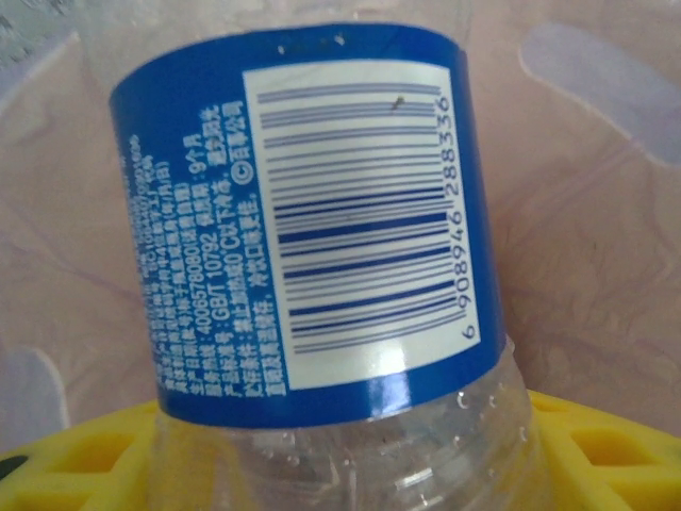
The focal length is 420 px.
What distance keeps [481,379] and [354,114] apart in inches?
1.85

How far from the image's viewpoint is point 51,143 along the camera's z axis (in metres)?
0.147

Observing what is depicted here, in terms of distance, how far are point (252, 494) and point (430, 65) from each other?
7.1 cm

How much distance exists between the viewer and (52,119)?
147 millimetres

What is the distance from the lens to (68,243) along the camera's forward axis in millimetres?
156

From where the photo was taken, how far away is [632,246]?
19.5cm

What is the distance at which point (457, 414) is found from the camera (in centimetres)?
6.6

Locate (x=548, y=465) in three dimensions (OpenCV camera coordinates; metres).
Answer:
(0.033, 0.034, 0.068)

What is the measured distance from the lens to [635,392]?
0.195 meters

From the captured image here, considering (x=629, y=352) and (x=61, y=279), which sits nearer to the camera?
(x=61, y=279)

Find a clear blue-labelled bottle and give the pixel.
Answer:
(320, 213)

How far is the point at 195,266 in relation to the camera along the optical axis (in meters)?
0.062

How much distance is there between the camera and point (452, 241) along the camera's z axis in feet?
0.219

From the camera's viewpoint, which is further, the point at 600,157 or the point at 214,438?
the point at 600,157

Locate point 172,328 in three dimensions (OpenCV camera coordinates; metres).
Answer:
(-0.027, 0.011, 0.065)

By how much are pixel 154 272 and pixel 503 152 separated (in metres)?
0.218

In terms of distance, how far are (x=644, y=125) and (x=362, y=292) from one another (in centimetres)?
17.5

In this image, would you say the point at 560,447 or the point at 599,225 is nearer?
the point at 560,447
